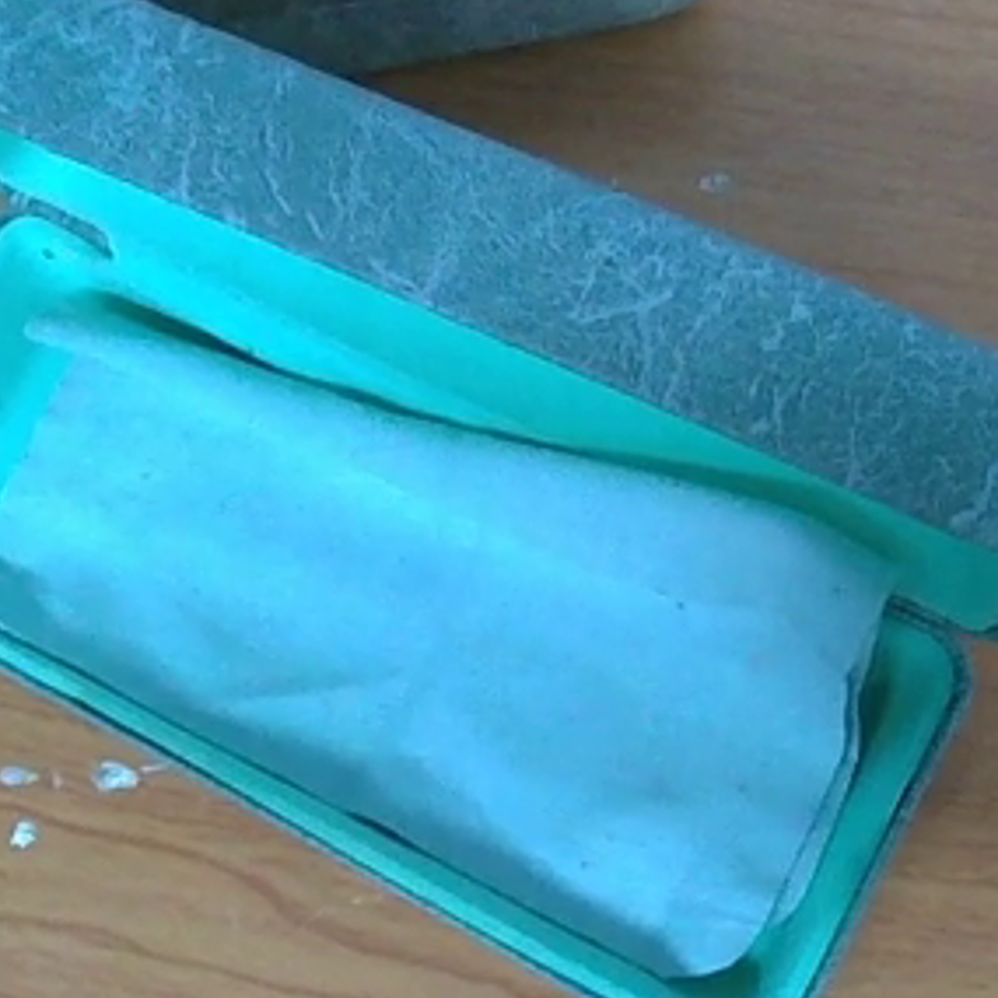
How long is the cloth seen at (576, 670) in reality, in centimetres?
I make the cloth seen at (576, 670) about 14 cm.
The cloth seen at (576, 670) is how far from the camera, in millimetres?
Its depth is about 197 mm.
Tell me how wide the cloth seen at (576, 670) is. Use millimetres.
About 56 mm.
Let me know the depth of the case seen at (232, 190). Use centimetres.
About 13 cm.
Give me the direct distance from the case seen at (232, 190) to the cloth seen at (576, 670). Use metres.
That's roughly 0.09 m.
